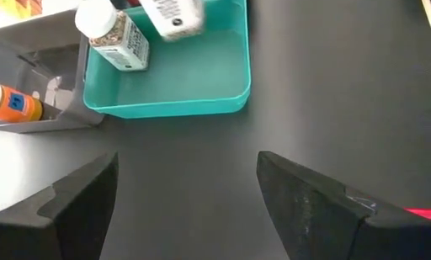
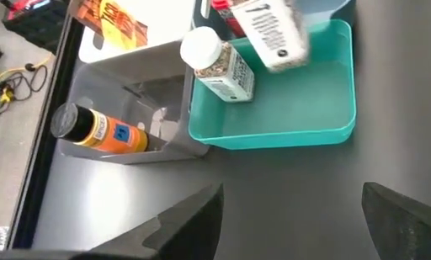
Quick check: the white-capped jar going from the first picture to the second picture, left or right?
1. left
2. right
2
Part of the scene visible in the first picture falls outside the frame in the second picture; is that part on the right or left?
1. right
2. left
1
